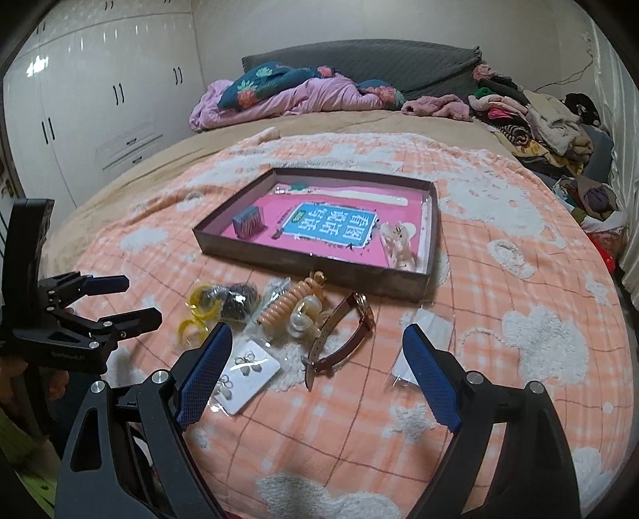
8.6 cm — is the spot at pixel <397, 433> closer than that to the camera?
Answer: no
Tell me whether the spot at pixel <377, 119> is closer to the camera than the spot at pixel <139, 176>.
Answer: no
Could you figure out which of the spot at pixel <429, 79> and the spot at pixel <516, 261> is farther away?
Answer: Farther: the spot at pixel <429, 79>
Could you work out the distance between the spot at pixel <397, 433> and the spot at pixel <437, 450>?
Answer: They're about 3.7 cm apart.
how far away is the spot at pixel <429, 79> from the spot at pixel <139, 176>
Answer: Roughly 204.3 cm in a straight line.
